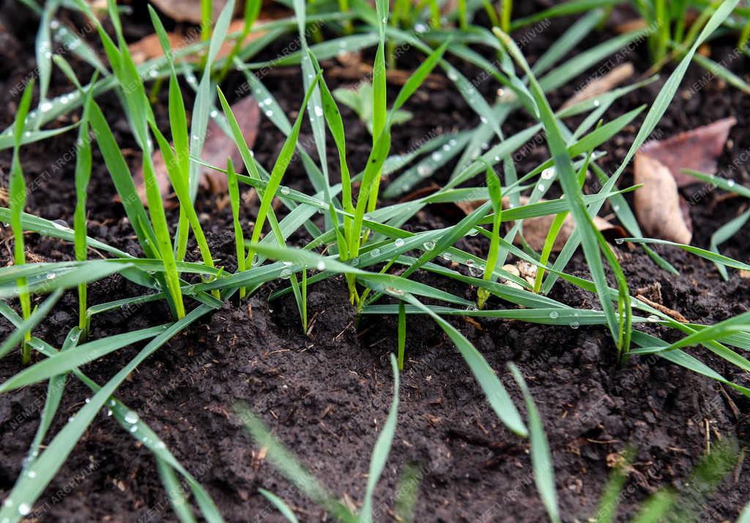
Between the green grass blade at pixel (19, 207) and the small twig at pixel (663, 309), the distance is 21.2 centimeters.
Depth comparison of the dead leaf on soil at pixel (544, 224) and pixel (198, 381): the farther is the dead leaf on soil at pixel (544, 224).
The Euclidean distance from pixel (622, 352) to the dead leaf on soil at pixel (544, 224) measures 7.7 centimeters.
Between pixel (304, 317) and pixel (198, 381), the distance is 4.0 centimeters.
The small twig at pixel (663, 309) is at a depth of 37.7 centimeters.
Seen from the camera, the green grass blade at pixel (19, 207) lies at a depth of 33.1 centimeters.
The z-distance from the camera to pixel (304, 317) is 36.3 centimeters.
